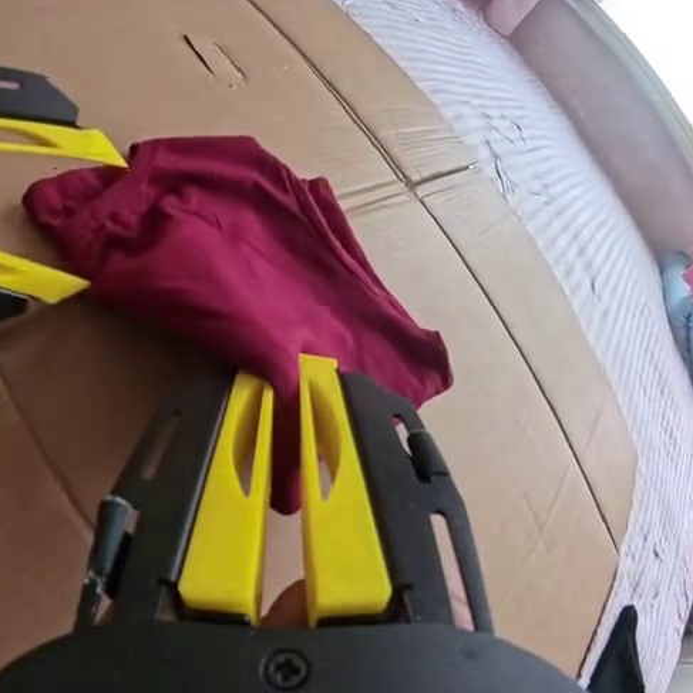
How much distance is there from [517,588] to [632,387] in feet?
2.53

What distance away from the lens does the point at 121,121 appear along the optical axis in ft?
1.07

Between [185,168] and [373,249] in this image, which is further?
[373,249]

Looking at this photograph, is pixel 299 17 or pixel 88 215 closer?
pixel 88 215

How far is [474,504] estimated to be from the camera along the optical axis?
409 mm

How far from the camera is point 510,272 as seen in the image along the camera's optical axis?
64.1 centimetres

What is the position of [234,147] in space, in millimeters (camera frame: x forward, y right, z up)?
(340, -99, 187)

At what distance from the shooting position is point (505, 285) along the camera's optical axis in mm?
617

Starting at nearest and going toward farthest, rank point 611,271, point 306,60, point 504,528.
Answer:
point 504,528 < point 306,60 < point 611,271

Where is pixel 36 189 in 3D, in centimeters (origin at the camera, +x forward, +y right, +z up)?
(23.8, -23.4, 12.6)

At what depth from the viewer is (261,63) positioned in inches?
18.94

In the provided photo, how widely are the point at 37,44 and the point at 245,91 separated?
26.5cm

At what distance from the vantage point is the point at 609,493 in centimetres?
63.3

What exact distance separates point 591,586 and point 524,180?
0.89 metres

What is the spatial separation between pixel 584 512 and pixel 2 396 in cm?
74.2

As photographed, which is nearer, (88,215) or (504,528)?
(88,215)

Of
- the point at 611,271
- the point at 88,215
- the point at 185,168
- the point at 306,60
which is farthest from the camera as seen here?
the point at 611,271

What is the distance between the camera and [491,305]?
572 mm

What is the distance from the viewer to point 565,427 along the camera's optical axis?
0.59 m

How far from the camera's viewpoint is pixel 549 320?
674mm

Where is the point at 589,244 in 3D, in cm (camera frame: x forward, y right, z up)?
(107.2, 72.5, 30.2)

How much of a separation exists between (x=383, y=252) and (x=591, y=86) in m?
2.06

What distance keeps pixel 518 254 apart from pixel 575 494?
0.41 metres
